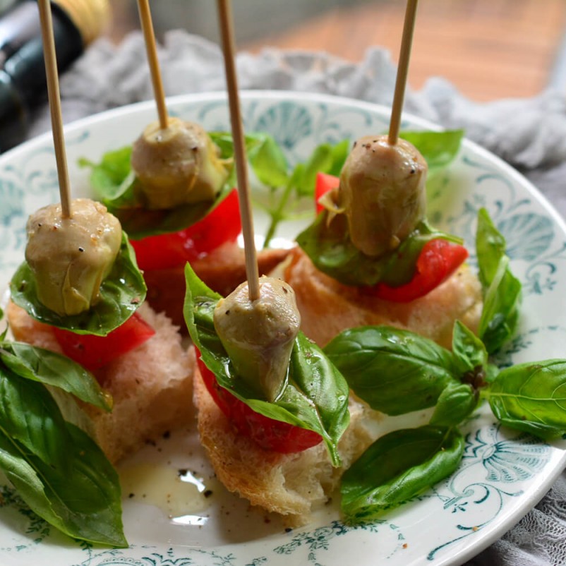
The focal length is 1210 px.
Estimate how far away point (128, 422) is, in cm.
39.6
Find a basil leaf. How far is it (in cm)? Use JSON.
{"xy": [303, 375], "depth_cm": 35.1}
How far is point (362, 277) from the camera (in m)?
0.397
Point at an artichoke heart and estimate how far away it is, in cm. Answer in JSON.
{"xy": [260, 334], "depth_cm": 33.4}
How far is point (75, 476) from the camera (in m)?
0.370
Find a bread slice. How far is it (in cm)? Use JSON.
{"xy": [367, 310], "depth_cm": 40.3}
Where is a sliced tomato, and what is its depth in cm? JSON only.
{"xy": [257, 420], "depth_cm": 35.9}
